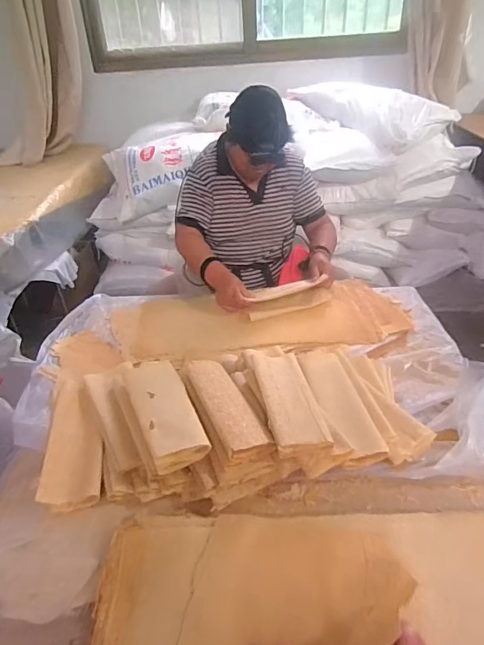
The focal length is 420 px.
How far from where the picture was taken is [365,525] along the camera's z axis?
73.5cm

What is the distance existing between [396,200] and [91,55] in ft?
6.00

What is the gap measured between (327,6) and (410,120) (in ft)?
3.02

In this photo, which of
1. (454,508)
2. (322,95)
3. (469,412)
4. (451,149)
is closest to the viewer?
(454,508)

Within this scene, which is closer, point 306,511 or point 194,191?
point 306,511

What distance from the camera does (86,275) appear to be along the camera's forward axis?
226.2 cm

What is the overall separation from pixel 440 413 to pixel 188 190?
957mm

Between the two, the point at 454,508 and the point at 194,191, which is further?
the point at 194,191

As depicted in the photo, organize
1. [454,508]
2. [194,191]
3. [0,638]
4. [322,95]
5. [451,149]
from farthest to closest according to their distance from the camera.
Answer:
[322,95] → [451,149] → [194,191] → [454,508] → [0,638]

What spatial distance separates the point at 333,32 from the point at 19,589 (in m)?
2.77

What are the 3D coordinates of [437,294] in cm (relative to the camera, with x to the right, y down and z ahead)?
(100.5, -14.8, 219.2)

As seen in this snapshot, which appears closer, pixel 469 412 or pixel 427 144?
pixel 469 412

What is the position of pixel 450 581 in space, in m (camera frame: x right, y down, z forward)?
(0.313, 0.388, 0.662)

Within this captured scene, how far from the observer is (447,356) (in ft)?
3.40

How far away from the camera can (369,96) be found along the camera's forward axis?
2.06 meters

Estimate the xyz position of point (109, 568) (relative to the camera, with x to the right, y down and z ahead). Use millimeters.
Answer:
(-206, 382, 678)

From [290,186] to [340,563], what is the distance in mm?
1132

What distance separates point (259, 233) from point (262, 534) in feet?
3.27

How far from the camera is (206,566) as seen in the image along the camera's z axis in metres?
0.67

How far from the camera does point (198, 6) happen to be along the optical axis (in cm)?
228.9

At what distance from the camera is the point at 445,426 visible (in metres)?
0.88

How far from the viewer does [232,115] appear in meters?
1.26

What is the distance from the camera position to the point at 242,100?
1227 mm
